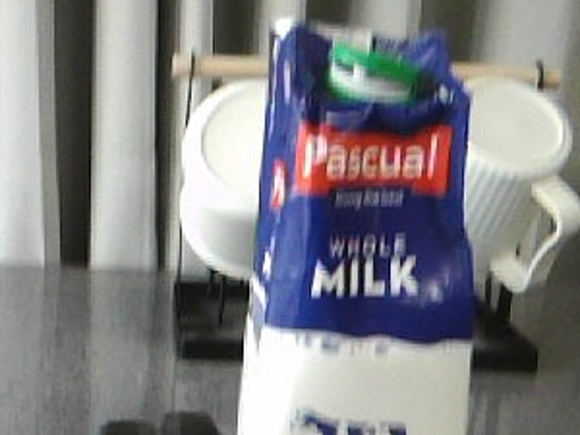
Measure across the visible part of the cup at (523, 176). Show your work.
Physical span ≈ 12.2 cm
Endpoints: (523, 84), (523, 290)
Span in pixels = 290 - 84 = 206 px
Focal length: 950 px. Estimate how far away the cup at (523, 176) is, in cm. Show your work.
Distance = focal length · physical span / span in pixels = 950 · 12.2 / 206 = 56.3 cm
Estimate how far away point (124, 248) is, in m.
0.779
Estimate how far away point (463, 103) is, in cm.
29.2
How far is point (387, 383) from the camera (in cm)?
31.5
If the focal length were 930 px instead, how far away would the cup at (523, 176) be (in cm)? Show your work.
Distance = focal length · physical span / span in pixels = 930 · 12.2 / 206 = 55.1 cm
